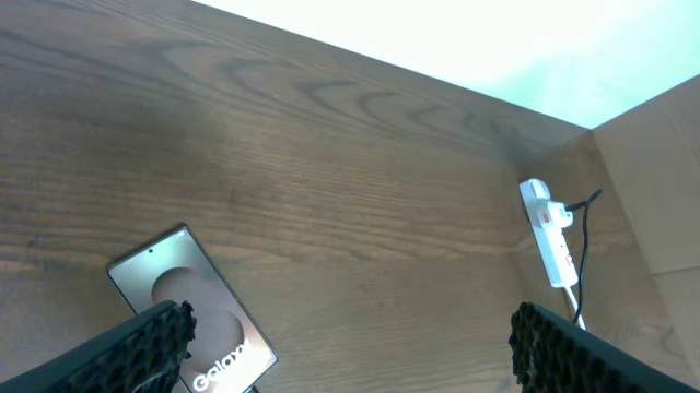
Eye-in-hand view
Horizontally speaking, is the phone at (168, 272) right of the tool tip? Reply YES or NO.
NO
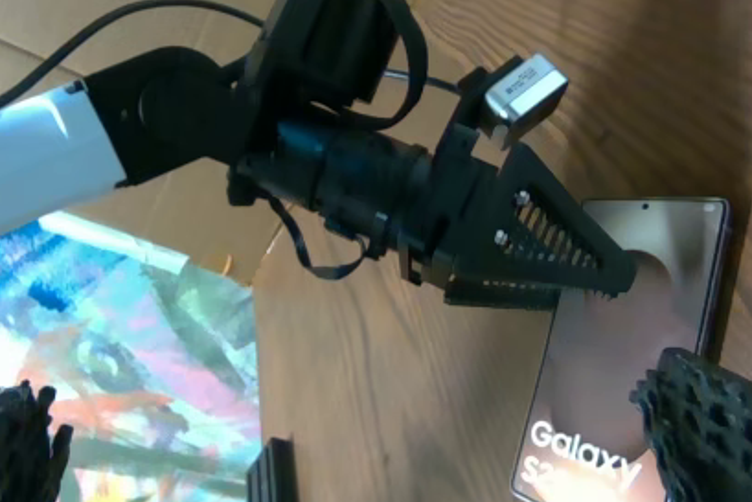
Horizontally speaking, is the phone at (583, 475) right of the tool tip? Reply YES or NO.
YES
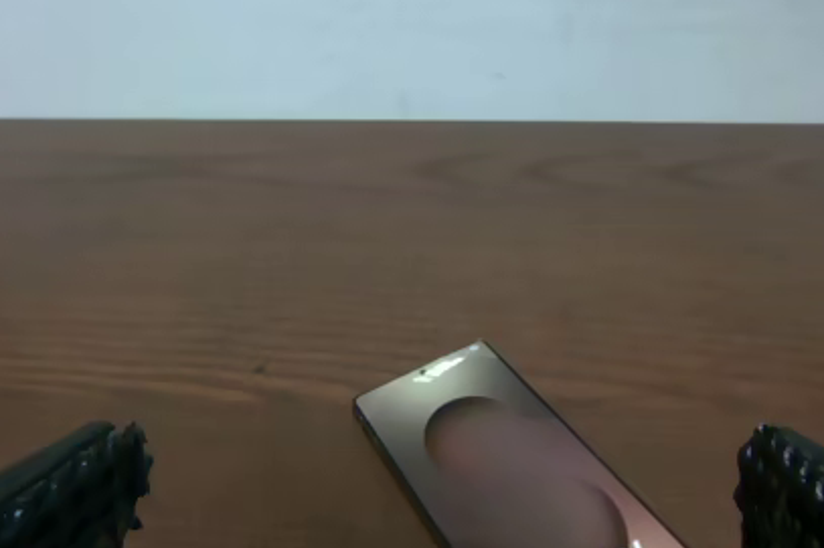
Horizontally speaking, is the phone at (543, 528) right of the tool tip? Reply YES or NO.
YES
